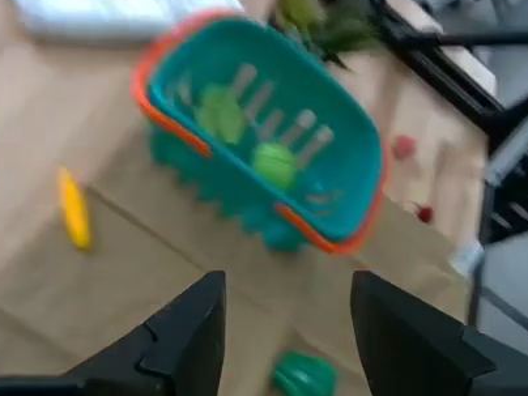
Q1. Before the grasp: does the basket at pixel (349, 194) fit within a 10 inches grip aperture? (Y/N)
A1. Y

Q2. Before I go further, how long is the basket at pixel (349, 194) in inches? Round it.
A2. 10 inches

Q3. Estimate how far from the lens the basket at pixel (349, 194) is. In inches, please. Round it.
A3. 17 inches

